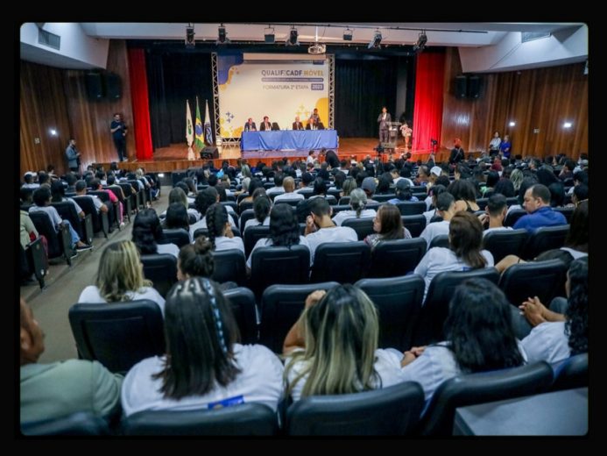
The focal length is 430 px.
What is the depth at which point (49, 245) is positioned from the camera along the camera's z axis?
16.9 ft

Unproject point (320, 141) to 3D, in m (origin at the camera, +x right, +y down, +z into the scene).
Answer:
(0.54, -2.78, 13.87)

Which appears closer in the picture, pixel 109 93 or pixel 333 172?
pixel 333 172

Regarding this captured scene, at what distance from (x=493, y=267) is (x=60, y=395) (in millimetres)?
2293

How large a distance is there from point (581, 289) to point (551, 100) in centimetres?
1284

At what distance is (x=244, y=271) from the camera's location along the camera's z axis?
3.15m

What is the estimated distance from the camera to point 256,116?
50.3 feet

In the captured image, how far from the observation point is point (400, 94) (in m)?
16.7

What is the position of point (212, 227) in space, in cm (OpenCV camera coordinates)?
(-73, 0, 345)

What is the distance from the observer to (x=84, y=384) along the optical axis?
1469 millimetres

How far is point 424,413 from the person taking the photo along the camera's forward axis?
1585 millimetres

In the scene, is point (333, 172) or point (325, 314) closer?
point (325, 314)

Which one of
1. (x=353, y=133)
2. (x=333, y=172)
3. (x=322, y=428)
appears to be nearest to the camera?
(x=322, y=428)

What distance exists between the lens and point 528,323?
2.24 meters

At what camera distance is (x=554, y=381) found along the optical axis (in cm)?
163

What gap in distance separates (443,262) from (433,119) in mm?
13655

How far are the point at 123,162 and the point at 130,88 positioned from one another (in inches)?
91.1

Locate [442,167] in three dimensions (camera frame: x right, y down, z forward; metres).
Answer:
(2.54, -1.11, 7.86)

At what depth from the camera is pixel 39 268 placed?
174 inches

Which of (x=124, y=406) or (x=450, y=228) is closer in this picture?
(x=124, y=406)

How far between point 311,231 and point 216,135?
12.2 metres

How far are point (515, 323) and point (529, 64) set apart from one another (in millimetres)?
11789

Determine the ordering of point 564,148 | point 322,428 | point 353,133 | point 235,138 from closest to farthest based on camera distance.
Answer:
1. point 322,428
2. point 564,148
3. point 235,138
4. point 353,133
